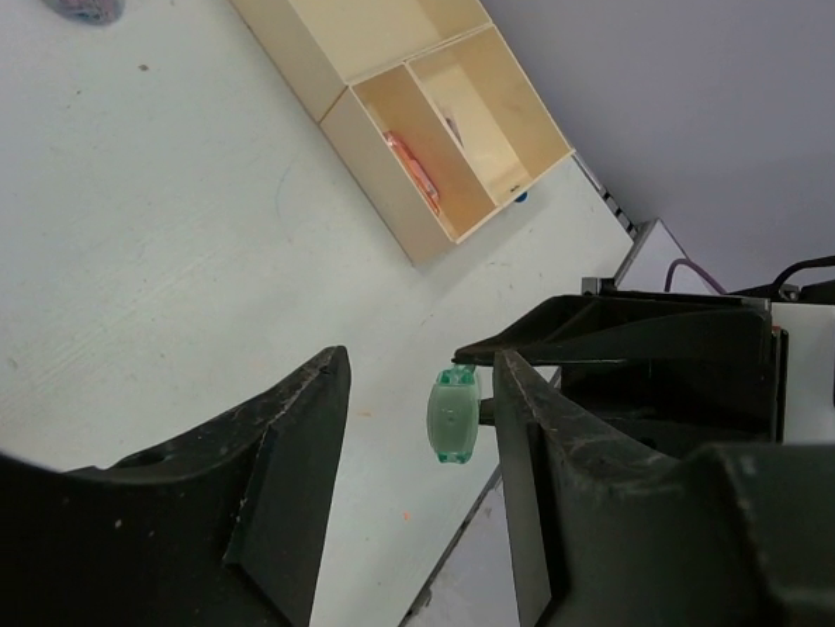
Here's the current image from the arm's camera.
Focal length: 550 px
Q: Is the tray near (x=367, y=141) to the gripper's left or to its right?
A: left
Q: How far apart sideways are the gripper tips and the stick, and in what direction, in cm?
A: 0.9 centimeters right
